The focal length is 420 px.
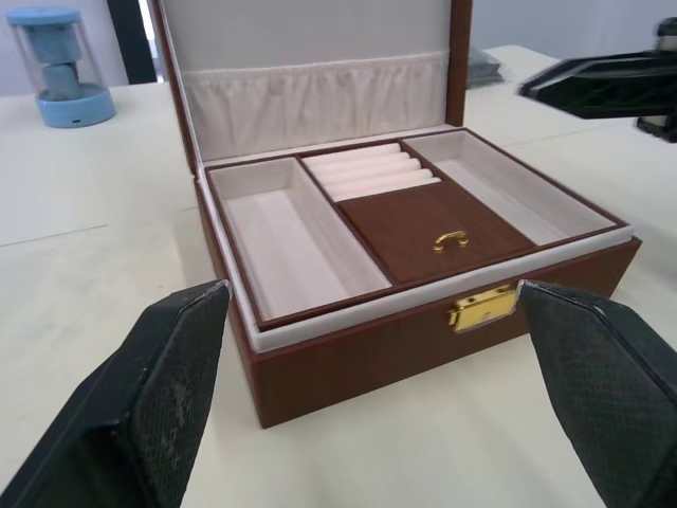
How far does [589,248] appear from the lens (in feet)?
0.738

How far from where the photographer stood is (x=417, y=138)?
1.114 feet

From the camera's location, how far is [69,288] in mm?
275

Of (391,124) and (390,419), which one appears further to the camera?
(391,124)

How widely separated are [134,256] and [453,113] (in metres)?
0.284

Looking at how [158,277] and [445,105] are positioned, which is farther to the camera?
[445,105]

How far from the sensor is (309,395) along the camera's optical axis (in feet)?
0.633

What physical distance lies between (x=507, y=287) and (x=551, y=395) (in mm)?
124

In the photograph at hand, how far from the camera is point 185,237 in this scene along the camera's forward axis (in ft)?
1.041

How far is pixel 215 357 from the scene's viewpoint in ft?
0.301

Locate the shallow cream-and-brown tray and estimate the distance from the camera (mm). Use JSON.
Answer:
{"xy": [422, 229], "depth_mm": 237}

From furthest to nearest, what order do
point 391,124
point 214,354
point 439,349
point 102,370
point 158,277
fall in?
point 391,124, point 158,277, point 439,349, point 214,354, point 102,370

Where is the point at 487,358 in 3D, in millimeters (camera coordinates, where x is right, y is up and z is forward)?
(83, -61, 233)

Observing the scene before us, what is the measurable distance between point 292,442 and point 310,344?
5.4 cm

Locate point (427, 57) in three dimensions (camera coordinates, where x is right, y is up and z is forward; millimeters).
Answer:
(73, 158, 343)

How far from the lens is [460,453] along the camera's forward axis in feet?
0.622

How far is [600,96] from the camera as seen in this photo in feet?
0.673

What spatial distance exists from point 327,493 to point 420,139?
264mm
